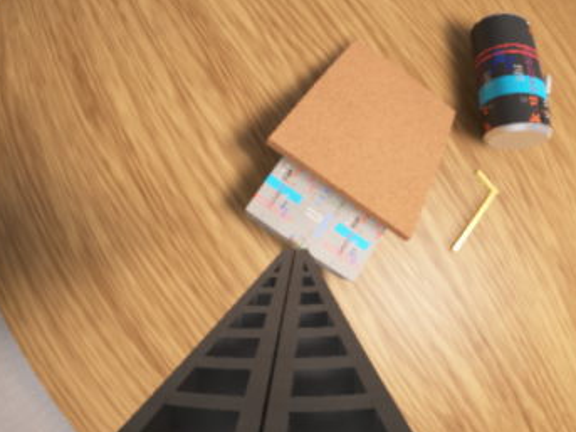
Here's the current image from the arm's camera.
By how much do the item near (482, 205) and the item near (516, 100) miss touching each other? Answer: 2.5 centimeters
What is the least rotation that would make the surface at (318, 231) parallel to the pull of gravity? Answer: 90°
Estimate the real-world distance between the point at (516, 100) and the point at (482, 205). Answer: 9.8 centimeters
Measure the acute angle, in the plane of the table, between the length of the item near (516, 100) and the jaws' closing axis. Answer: 84°
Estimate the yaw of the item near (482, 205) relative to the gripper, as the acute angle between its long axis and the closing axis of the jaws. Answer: 44°
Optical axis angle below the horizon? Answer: 82°
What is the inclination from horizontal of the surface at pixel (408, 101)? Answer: 18°
